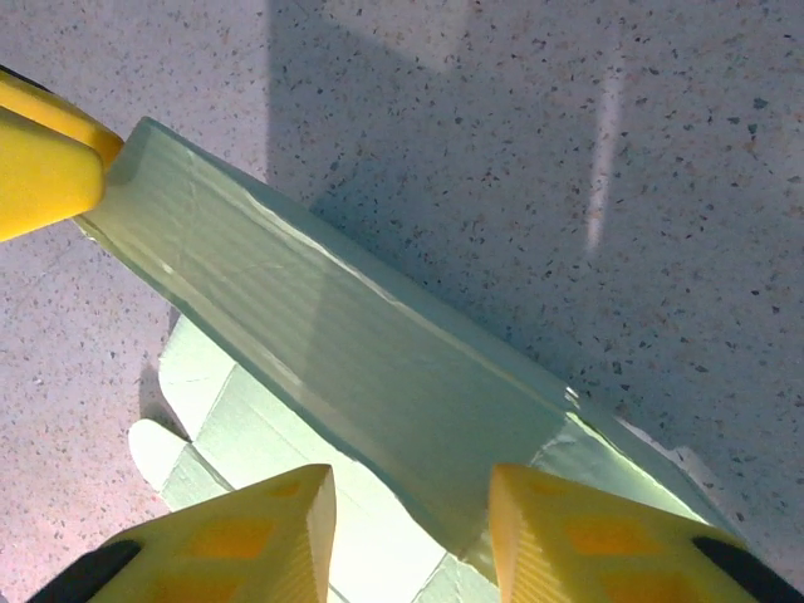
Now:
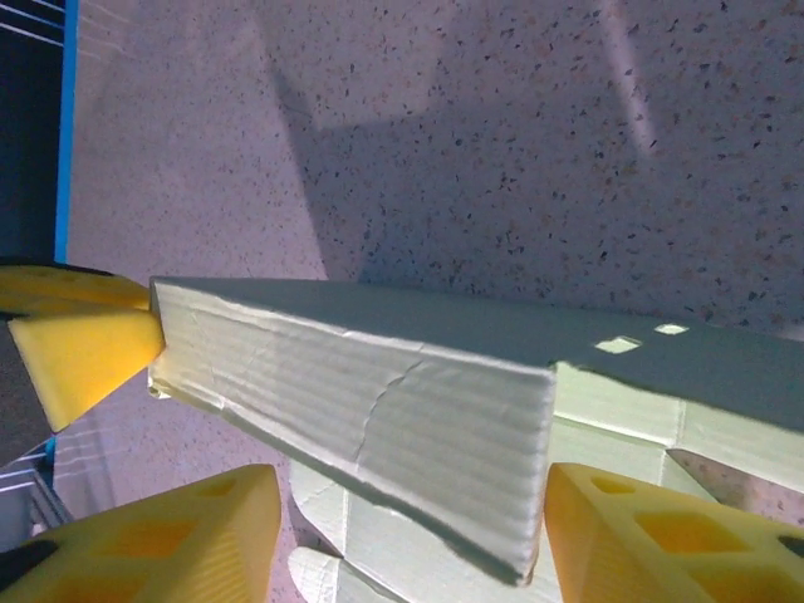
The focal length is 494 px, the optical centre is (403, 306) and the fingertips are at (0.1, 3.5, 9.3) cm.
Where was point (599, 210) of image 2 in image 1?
[559, 235]
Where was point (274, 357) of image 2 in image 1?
[289, 279]
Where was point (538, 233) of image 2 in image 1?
[501, 233]
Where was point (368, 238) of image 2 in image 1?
[335, 169]
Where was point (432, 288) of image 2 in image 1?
[388, 243]
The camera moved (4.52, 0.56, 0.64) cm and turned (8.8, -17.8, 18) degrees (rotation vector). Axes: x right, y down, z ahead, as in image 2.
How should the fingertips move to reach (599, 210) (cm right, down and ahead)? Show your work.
Match in image 1: (559, 235)
Lens distortion: small
Without the rotation = (559, 235) rotated by (-8.8, 17.8, -18) degrees = (721, 229)
Parallax in x = 721 - 599 = 122 px
Pixels from centre = 721 - 403 = 318 px
Depth = (focal length * move right - pixels from centre * move ahead) / parallax = (494 * 4.52 - 318 * 0.64) / 122 = (2232.88 - 203.52) / 122 = 2029.36 / 122 = 16.6 cm
Right of the camera = (x - centre x) * depth / focal length = (599 - 403) * 16.6 / 494 = 6.6 cm
Down from the camera = (y - centre y) * depth / focal length = (210 - 306) * 16.6 / 494 = -3.2 cm
Offset = (right, down, depth) - fingertips = (6.6, -3.2, 16.6) - (0.1, 3.5, 9.3) = (6.5, -6.7, 7.3) cm
Between the fingers? no
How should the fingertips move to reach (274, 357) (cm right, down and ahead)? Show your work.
Match in image 1: (289, 279)
Lens distortion: small
Without the rotation = (289, 279) rotated by (-8.8, 17.8, -18) degrees = (451, 366)
Parallax in x = 451 - 274 = 177 px
Pixels from centre = 451 - 403 = 48 px
Depth = (focal length * move right - pixels from centre * move ahead) / parallax = (494 * 4.52 - 48 * 0.64) / 177 = (2232.88 - 30.72) / 177 = 2202.16 / 177 = 12.4 cm
Right of the camera = (x - centre x) * depth / focal length = (274 - 403) * 12.4 / 494 = -3.2 cm
Down from the camera = (y - centre y) * depth / focal length = (357 - 306) * 12.4 / 494 = 1.3 cm
Offset = (right, down, depth) - fingertips = (-3.2, 1.3, 12.4) - (0.1, 3.5, 9.3) = (-3.3, -2.2, 3.1) cm
Between the fingers? no
